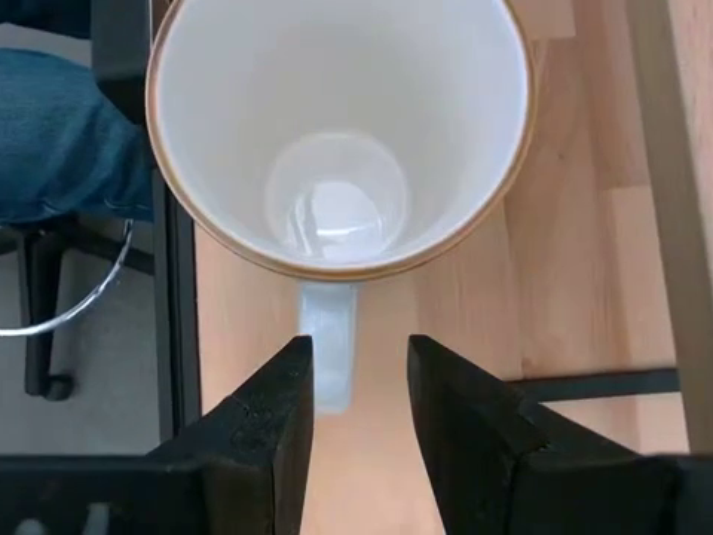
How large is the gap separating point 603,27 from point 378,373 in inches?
7.71

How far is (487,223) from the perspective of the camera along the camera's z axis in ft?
0.727

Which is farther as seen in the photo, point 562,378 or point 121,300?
point 121,300

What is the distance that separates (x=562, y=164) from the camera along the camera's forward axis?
22.8 centimetres

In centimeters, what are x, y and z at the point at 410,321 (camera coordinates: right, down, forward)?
(2.3, 2.4, 21.3)

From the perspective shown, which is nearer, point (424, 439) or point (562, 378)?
point (424, 439)

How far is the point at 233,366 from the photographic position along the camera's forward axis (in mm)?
206

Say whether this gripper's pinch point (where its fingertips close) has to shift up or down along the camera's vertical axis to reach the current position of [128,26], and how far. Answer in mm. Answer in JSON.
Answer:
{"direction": "up", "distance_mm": 110}

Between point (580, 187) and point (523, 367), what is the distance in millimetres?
86

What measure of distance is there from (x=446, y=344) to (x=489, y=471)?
0.481ft

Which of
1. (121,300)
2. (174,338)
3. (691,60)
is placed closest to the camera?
(691,60)

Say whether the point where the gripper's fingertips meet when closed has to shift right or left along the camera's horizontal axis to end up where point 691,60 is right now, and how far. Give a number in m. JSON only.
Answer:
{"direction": "right", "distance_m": 0.056}

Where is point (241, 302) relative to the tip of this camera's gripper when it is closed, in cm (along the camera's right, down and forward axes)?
(-5.3, -0.4, 10.0)

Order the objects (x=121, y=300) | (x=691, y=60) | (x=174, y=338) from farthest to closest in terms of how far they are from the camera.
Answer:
(x=121, y=300) → (x=174, y=338) → (x=691, y=60)

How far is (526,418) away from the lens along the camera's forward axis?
0.228 feet

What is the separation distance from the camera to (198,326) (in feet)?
0.683

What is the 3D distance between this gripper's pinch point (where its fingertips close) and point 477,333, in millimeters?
117

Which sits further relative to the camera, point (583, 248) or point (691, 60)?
point (583, 248)

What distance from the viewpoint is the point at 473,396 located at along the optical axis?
7.7cm

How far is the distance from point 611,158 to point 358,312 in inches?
5.38

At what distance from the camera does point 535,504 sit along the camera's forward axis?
0.188 feet

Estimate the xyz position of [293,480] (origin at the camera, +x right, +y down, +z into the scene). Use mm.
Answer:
(-10, 34, 75)

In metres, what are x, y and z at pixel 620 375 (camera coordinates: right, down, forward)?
(0.113, 0.046, 0.215)

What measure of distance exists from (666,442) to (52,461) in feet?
0.800

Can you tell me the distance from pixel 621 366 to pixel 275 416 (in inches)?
7.76

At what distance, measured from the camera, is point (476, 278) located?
8.57 inches

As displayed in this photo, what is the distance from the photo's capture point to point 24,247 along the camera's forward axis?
0.813 m
